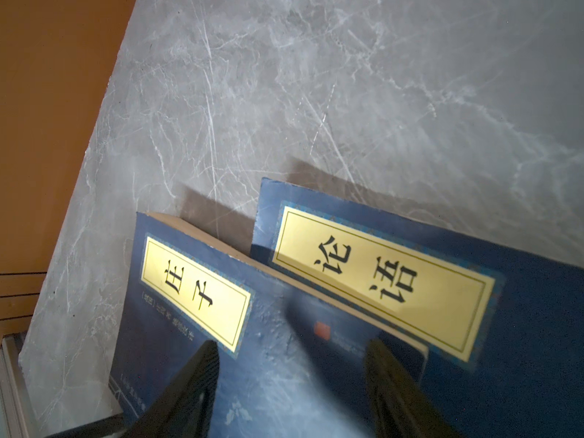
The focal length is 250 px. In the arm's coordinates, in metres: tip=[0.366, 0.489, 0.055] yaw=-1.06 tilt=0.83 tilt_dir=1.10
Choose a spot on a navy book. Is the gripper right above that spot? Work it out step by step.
Navy book: pixel (533, 329)
Where the gripper would land: (307, 341)
Gap right in the picture ~ 0.076 m
Gap up in the picture ~ 0.013 m
Picture right, in the arm's axes = (cos(yaw), sin(yaw)) = (cos(-1.06), sin(-1.06)) = (0.489, -0.872)
Picture up, in the arm's axes = (-sin(yaw), cos(yaw)) = (0.872, 0.489)
Move = gap right * picture right + gap up * picture up = 0.076 * (0.489, -0.872) + 0.013 * (0.872, 0.489) = (0.048, -0.060) m
New position = tip + move = (0.366, 0.489) + (0.048, -0.060) = (0.414, 0.429) m
Distance to move = sqrt(0.048**2 + (-0.060)**2) = 0.077 m
Lined up (within 0.02 m)? 0.077 >= 0.02, so no
